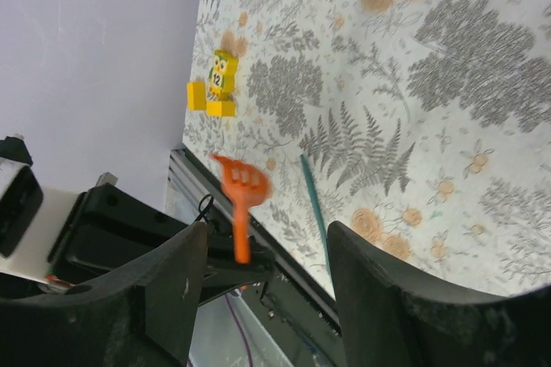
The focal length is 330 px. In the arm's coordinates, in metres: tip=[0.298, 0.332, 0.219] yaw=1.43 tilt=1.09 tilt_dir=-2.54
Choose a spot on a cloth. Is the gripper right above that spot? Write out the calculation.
Cloth: at (424, 93)
Going straight down, the gripper lands at: (468, 183)
Offset right in the picture: about -0.043 m
Offset up in the picture: about 0.077 m
Picture right, in the arm's axes = (cos(yaw), sin(yaw)) = (cos(1.43), sin(1.43)) = (0.140, 0.990)
Picture up, in the arm's axes = (-sin(yaw), cos(yaw)) = (-0.990, 0.140)
Move = offset right * picture right + offset up * picture up = -0.043 * (0.140, 0.990) + 0.077 * (-0.990, 0.140) = (-0.082, -0.032) m
Goal = tip + move = (0.298, 0.332) + (-0.082, -0.032) = (0.216, 0.300) m
Distance to move = sqrt((-0.082)^2 + (-0.032)^2) = 0.088 m
Lined up (within 0.02 m)? 0.088 >= 0.02, so no
